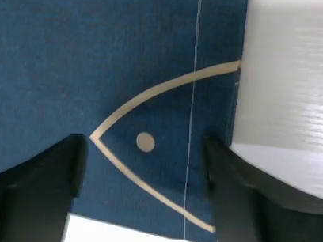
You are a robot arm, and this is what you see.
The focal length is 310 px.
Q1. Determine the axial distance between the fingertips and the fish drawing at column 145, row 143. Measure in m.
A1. 0.007

